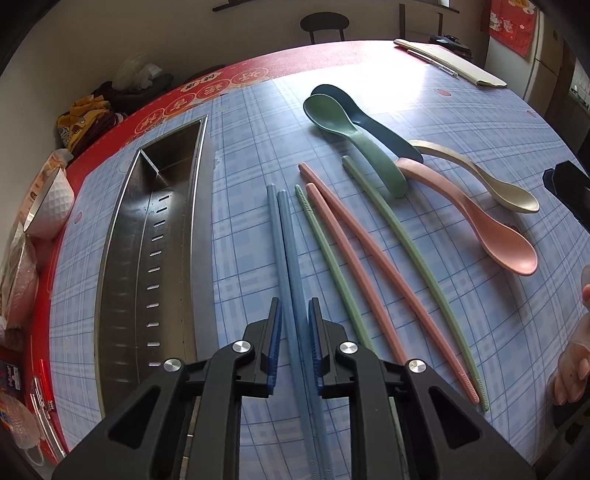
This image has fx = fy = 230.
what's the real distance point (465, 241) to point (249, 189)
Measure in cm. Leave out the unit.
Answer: 17.7
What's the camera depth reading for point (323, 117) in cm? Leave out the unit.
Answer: 20.0
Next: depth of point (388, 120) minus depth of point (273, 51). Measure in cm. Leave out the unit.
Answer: -64.7
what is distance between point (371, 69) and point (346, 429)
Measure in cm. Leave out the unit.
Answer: 44.5
